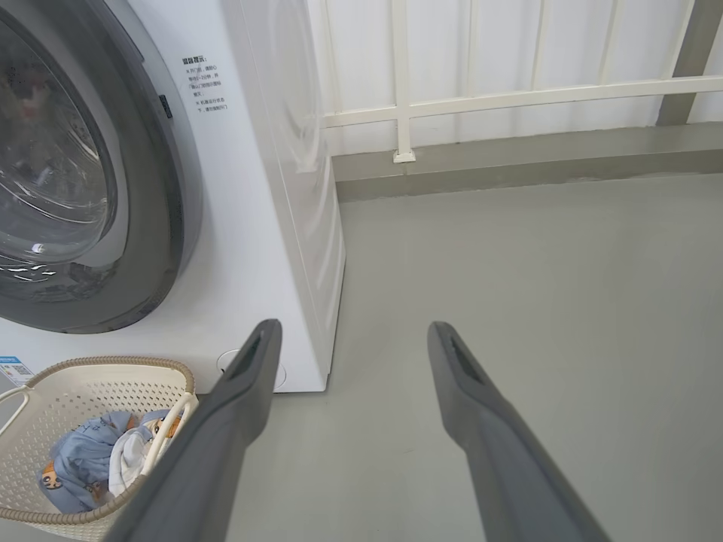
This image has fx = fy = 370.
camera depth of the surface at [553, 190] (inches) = 41.8
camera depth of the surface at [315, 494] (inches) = 18.8
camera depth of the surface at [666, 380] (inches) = 21.4
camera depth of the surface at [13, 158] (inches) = 16.7
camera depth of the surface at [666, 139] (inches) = 42.6
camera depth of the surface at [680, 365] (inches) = 22.1
